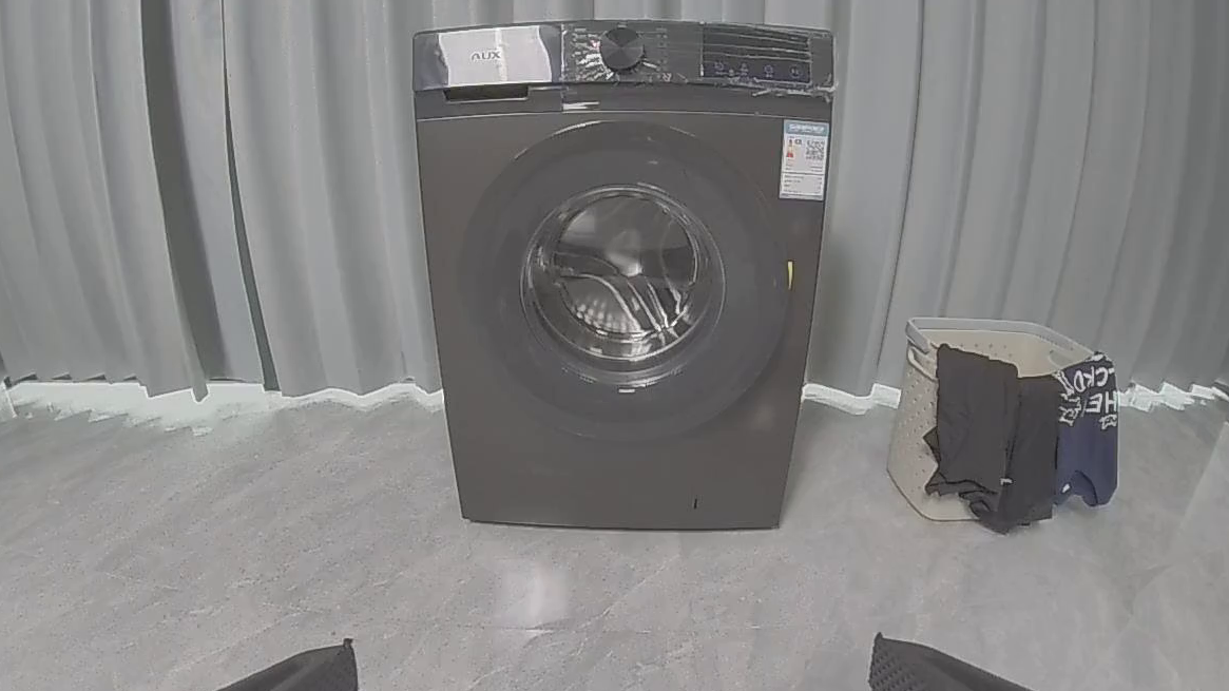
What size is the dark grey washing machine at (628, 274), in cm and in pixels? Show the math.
Physical size ~ 58.0 cm
Endpoints: (429, 271), (815, 277)
Apparent size = sqrt((815 - 429)**2 + (277 - 271)**2) = 386 px
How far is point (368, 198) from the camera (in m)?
1.333
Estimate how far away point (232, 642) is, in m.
0.712
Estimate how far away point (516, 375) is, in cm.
83.2
